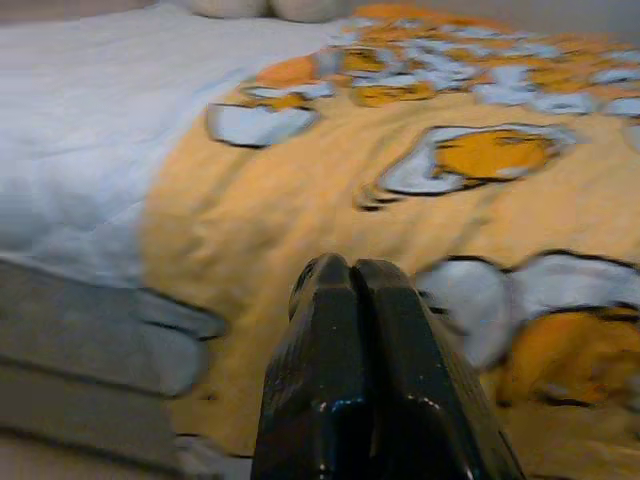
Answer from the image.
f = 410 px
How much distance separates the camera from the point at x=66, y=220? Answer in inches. 17.4 in.
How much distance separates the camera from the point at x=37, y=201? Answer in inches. 17.6 in.
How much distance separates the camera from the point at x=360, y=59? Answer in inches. 28.6 in.
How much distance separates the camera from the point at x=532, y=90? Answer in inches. 25.8 in.
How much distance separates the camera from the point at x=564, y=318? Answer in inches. 13.7 in.
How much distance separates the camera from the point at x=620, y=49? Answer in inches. 38.0 in.
